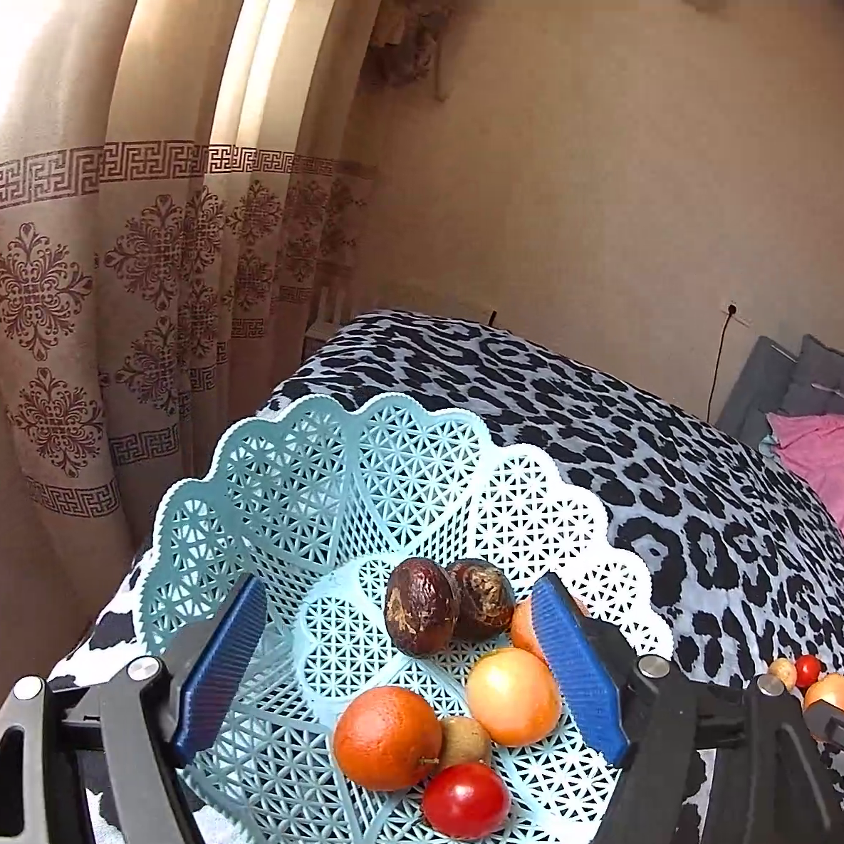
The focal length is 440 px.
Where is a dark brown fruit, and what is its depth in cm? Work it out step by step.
Position in the image: (421, 605)
Edges: (384, 606), (458, 606)
Size in pixels = 458 - 384 = 74 px
Actual size ≈ 2.9 cm
Depth = focal length * actual size / size in pixels = 440 * 2.9 / 74 = 17.2 cm
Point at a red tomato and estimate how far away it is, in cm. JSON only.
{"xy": [464, 798], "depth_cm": 11.0}
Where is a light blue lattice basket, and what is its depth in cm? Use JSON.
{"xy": [318, 496], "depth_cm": 20.3}
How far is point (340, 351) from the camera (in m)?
0.363
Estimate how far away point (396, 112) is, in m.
1.187
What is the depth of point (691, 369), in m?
1.477
